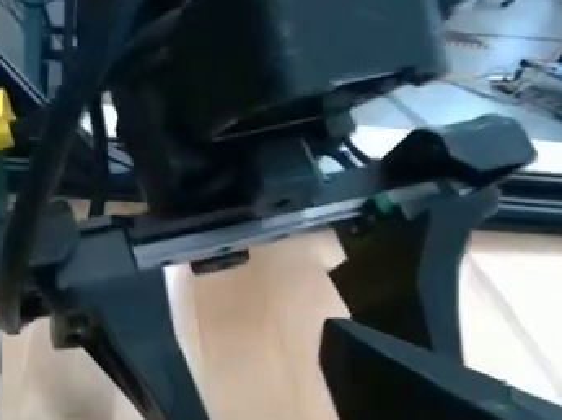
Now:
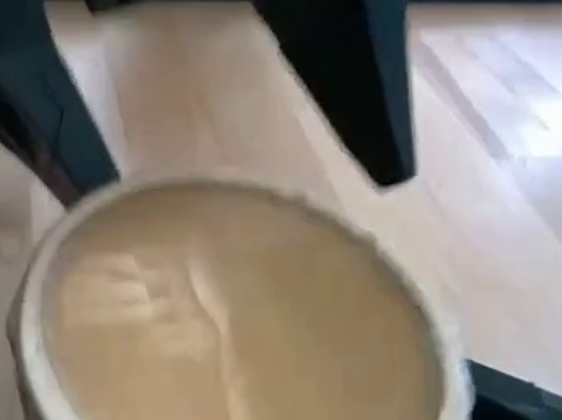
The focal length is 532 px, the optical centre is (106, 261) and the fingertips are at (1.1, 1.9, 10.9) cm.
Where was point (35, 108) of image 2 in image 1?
[155, 384]
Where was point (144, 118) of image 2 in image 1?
[216, 317]
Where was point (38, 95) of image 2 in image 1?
[158, 374]
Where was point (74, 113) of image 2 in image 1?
[187, 393]
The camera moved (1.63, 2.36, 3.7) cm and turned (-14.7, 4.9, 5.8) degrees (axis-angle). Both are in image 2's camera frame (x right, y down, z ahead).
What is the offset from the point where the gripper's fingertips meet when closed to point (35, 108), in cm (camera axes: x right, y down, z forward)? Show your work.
In image 1: (155, 384)
Lens distortion: small
Without the rotation = (155, 384) rotated by (14.7, -4.9, -5.8) degrees = (114, 242)
Parallax in y = 242 - 108 = 134 px
Pixels from centre = 242 - 261 = -19 px
Depth = (focal length * move down - pixels from centre * move ahead) / parallax = (532 * 2.36 - (-19) * 3.7) / 134 = (1255.52 - (-70.3)) / 134 = 1325.82 / 134 = 9.9 cm
Right of the camera = (x - centre x) * depth / focal length = (35 - 106) * 9.9 / 532 = -1.3 cm
Down from the camera = (y - centre y) * depth / focal length = (108 - 261) * 9.9 / 532 = -2.8 cm
From the fingertips = (right, down, depth) - fingertips = (-1.3, -2.8, 9.9) - (1.1, 1.9, 10.9) = (-2.4, -4.7, -1.0) cm
If I closed now, would that point be between the fingertips? no
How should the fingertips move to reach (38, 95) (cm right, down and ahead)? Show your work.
In image 1: (158, 374)
Lens distortion: small
Without the rotation = (158, 374) rotated by (14.7, -4.9, -5.8) degrees = (116, 232)
Parallax in y = 232 - 95 = 137 px
Pixels from centre = 232 - 261 = -29 px
Depth = (focal length * move down - pixels from centre * move ahead) / parallax = (532 * 2.36 - (-29) * 3.7) / 137 = (1255.52 - (-107.3)) / 137 = 1362.82 / 137 = 9.9 cm
Right of the camera = (x - centre x) * depth / focal length = (38 - 106) * 9.9 / 532 = -1.3 cm
Down from the camera = (y - centre y) * depth / focal length = (95 - 261) * 9.9 / 532 = -3.1 cm
From the fingertips = (right, down, depth) - fingertips = (-1.3, -3.1, 9.9) - (1.1, 1.9, 10.9) = (-2.4, -5.0, -1.0) cm
If I closed now, would that point be between the fingertips? no
